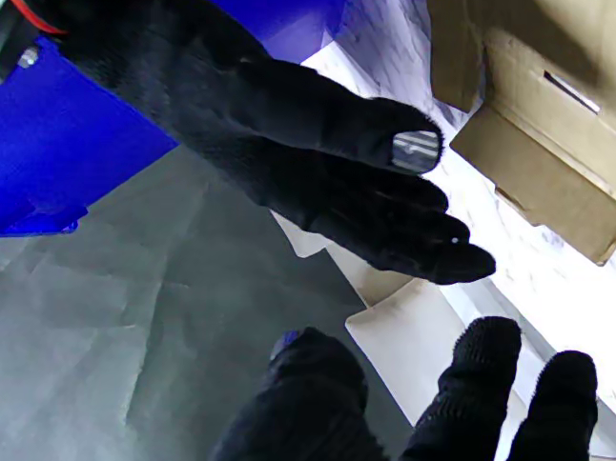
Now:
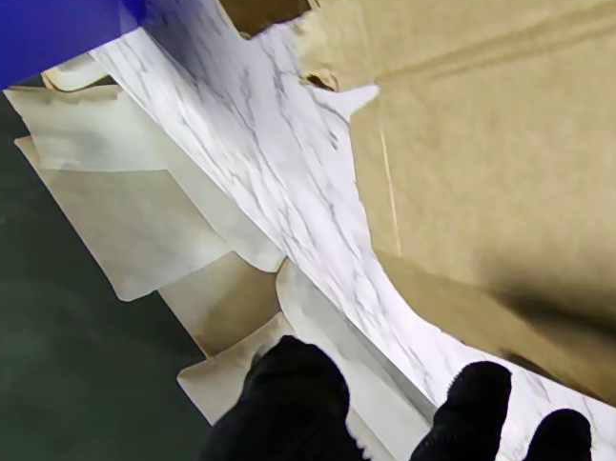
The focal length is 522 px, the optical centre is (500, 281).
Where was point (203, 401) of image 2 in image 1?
[366, 345]
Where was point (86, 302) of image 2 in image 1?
[273, 259]
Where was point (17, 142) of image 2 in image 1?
hidden
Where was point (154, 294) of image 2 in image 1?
[324, 252]
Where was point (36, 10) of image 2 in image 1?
[273, 49]
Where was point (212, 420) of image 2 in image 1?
[374, 362]
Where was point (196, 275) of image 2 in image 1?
hidden
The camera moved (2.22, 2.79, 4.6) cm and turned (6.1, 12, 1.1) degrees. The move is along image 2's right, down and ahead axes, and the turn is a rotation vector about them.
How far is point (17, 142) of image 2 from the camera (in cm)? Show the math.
In image 1: hidden, so can't triangulate
Estimated depth ≈ 72.9 cm
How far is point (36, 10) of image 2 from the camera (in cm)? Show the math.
In image 1: (273, 49)
Lens distortion: too large to triangulate
Estimated depth ≈ 26.3 cm
